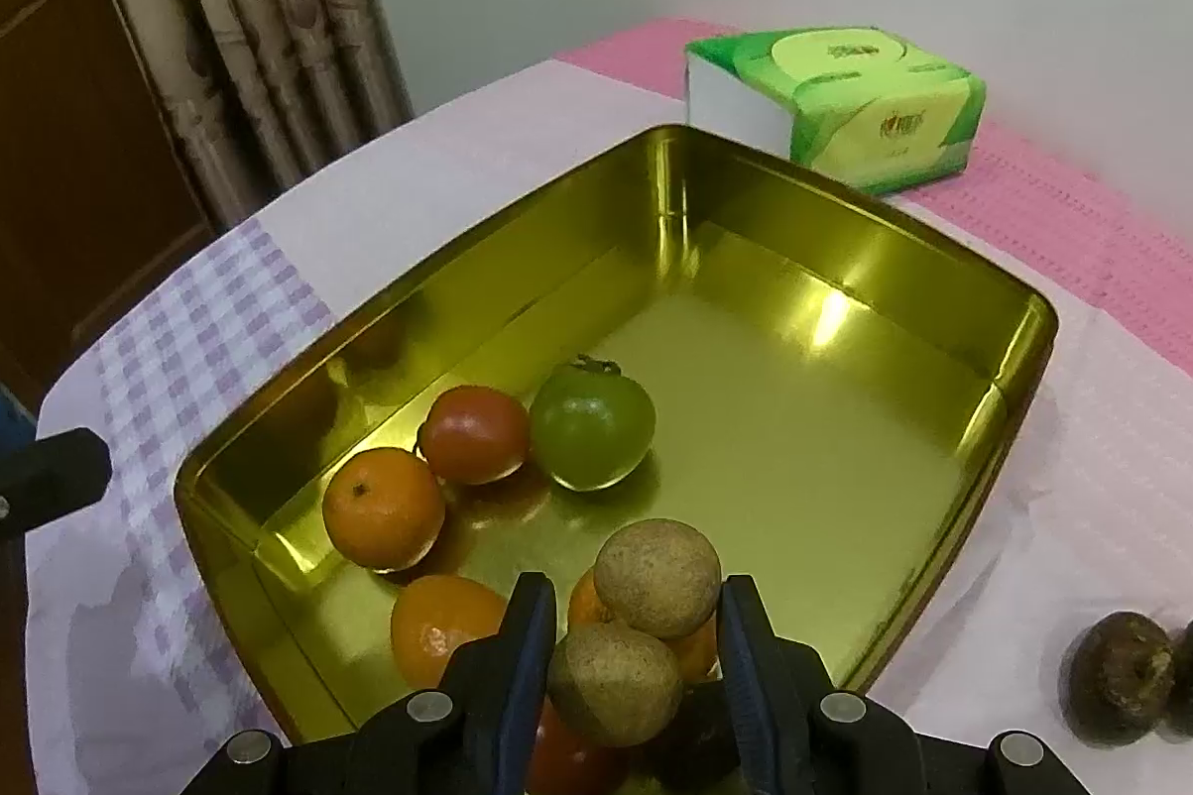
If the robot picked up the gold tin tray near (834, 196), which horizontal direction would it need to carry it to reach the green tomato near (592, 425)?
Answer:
left
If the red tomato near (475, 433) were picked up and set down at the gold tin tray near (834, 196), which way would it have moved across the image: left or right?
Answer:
right
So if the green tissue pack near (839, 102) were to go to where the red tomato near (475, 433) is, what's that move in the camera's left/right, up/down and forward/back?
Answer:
135 millimeters left; 141 millimeters down; 46 millimeters back
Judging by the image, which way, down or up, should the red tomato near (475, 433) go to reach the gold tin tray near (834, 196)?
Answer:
up
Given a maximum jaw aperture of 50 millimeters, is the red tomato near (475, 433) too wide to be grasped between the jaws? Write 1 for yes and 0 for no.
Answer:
0
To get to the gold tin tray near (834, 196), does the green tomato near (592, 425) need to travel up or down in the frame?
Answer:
up
